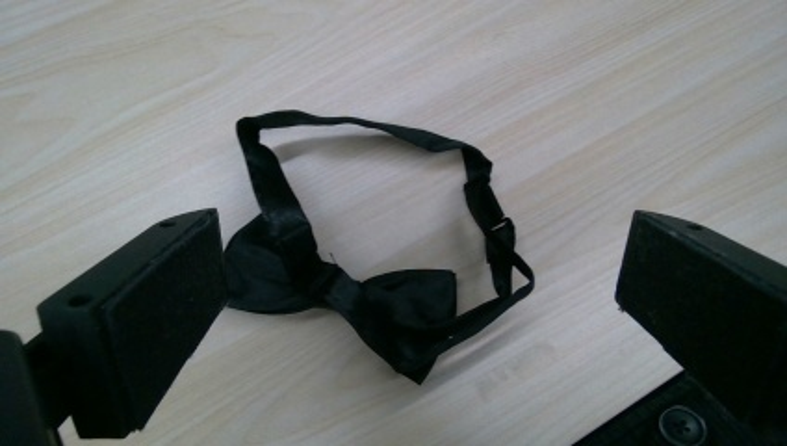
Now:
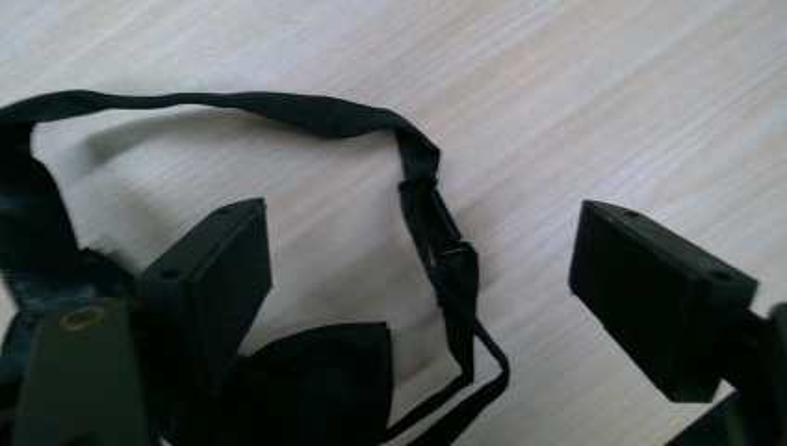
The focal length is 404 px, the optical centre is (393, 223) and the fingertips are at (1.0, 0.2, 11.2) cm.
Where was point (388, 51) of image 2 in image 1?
[460, 108]
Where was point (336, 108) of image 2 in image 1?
[428, 137]
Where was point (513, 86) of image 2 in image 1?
[538, 132]
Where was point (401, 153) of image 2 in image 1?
[466, 165]
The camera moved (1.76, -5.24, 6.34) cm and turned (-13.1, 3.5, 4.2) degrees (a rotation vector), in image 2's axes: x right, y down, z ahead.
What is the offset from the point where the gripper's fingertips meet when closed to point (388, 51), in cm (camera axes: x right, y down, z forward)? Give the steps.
In image 1: (460, 108)
Lens distortion: small
Without the rotation = (460, 108) rotated by (13.1, -3.5, -4.2) degrees = (427, -4)
Shift in y = -4 - 51 = -55 px
Pixels from centre = -4 - 223 = -227 px
Depth = (focal length * move down - pixels from centre * move ahead) / shift = (404 * (-5.24) - (-227) * 6.34) / (-55) = (-2116.96 - (-1439.18)) / (-55) = -677.78 / (-55) = 12.3 cm
Right of the camera = (x - centre x) * depth / focal length = (388 - 393) * 12.3 / 404 = -0.2 cm
Down from the camera = (y - centre y) * depth / focal length = (51 - 223) * 12.3 / 404 = -5.2 cm
Offset = (right, down, depth) - fingertips = (-0.2, -5.2, 12.3) - (1.0, 0.2, 11.2) = (-1.2, -5.4, 1.1) cm
Between the fingers? no
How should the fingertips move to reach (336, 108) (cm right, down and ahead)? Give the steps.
In image 1: (428, 137)
Lens distortion: small
Without the rotation = (428, 137) rotated by (13.1, -3.5, -4.2) degrees = (395, 32)
Shift in y = 32 - 108 = -76 px
Pixels from centre = 32 - 223 = -191 px
Depth = (focal length * move down - pixels from centre * move ahead) / shift = (404 * (-5.24) - (-191) * 6.34) / (-76) = (-2116.96 - (-1210.94)) / (-76) = -906.02 / (-76) = 11.9 cm
Right of the camera = (x - centre x) * depth / focal length = (336 - 393) * 11.9 / 404 = -1.7 cm
Down from the camera = (y - centre y) * depth / focal length = (108 - 223) * 11.9 / 404 = -3.4 cm
Offset = (right, down, depth) - fingertips = (-1.7, -3.4, 11.9) - (1.0, 0.2, 11.2) = (-2.7, -3.6, 0.7) cm
Between the fingers? no
